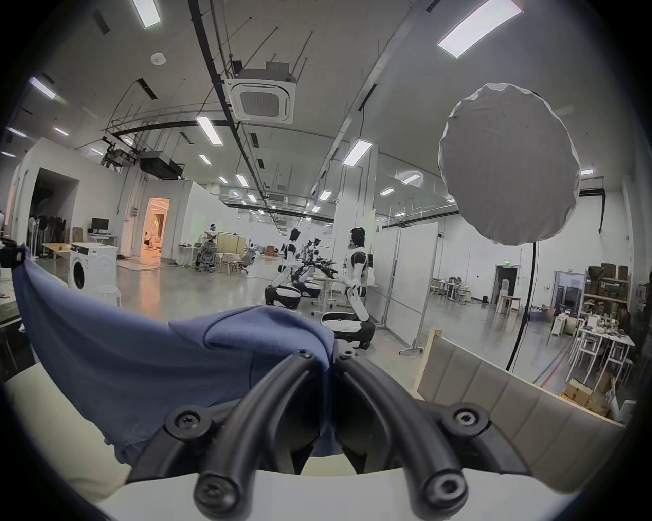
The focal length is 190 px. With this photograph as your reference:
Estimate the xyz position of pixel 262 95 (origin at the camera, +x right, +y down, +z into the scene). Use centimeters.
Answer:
(-90.9, -237.3, 199.7)

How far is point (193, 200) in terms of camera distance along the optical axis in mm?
5868

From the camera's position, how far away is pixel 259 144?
6705 mm

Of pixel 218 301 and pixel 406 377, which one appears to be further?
pixel 218 301

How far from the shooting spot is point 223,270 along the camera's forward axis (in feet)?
21.213

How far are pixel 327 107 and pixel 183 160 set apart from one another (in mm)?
6727

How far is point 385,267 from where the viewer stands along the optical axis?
349.3cm

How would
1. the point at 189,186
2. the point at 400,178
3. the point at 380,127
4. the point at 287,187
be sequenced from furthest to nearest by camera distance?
the point at 287,187 > the point at 400,178 > the point at 189,186 > the point at 380,127

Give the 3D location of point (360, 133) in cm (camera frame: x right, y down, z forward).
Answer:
(111.1, -412.5, 533.2)

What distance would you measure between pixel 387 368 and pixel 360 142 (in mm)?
3810

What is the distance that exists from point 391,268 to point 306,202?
6.507 metres

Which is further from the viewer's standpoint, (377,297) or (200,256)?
(200,256)

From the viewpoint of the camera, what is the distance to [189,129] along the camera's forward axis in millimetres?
5141

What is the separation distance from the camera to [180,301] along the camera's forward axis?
2.836m

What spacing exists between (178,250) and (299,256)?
16.337 feet

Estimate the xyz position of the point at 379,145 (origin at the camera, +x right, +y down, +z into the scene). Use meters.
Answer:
(1.882, -4.035, 5.799)

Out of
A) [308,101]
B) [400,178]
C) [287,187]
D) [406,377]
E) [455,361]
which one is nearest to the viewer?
[455,361]

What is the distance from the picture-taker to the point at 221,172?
25.064 feet

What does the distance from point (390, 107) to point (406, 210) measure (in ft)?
21.399

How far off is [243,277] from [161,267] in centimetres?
293.2

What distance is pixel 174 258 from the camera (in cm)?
559.5

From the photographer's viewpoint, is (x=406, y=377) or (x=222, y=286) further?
(x=222, y=286)

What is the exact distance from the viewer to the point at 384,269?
3.480m
